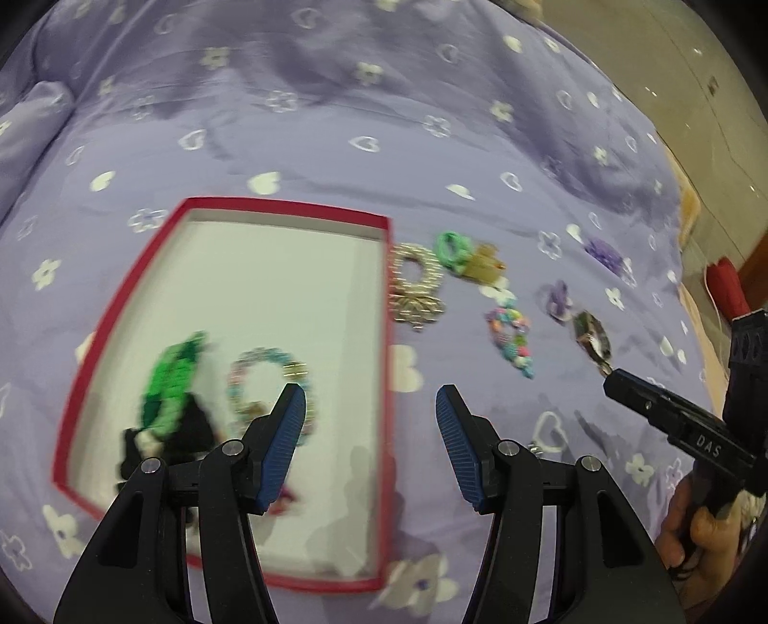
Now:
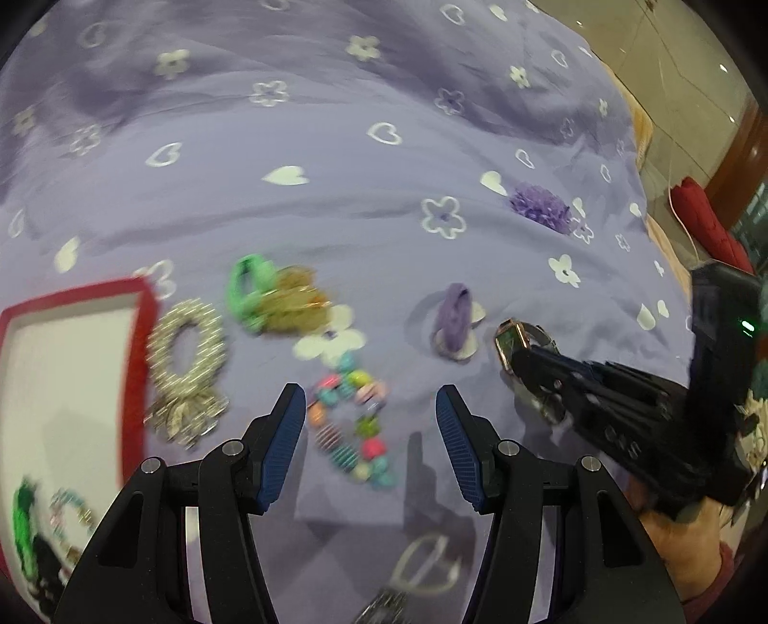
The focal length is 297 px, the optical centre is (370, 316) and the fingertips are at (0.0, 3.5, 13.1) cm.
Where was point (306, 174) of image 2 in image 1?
[471, 194]
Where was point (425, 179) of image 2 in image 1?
[535, 218]
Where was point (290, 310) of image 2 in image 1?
[486, 265]
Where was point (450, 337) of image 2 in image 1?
[558, 307]
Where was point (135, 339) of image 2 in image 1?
[386, 256]
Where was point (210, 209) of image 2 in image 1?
[412, 194]
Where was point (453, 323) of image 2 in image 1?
[560, 299]
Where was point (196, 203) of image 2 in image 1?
[401, 187]
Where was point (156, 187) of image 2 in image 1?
[362, 164]
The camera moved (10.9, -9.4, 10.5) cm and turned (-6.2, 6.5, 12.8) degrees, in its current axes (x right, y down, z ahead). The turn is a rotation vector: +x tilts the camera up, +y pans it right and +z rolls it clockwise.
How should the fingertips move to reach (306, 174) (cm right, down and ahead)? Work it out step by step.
Match in image 1: (471, 194)
Lens distortion: too large to triangulate
Depth ~ 24.0 cm
Right of the camera ~ -5.7 cm
Down from the camera ~ -12.7 cm
Offset = (right, down, depth) - fingertips = (-5.7, -12.7, 24.0) - (0.0, 3.5, 13.1) = (-5.7, -16.2, 10.9) cm
Would closing now pinch that exact spot? no
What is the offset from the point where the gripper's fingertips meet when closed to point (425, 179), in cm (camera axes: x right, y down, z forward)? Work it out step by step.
Match in image 1: (535, 218)
Lens distortion: too large to triangulate
Depth ~ 27.7 cm
Right of the camera ~ 5.6 cm
Down from the camera ~ -14.0 cm
Offset = (right, down, depth) - fingertips = (5.6, -14.0, 27.7) - (0.0, 3.5, 13.1) = (5.6, -17.5, 14.6) cm
Would closing now pinch that exact spot? no
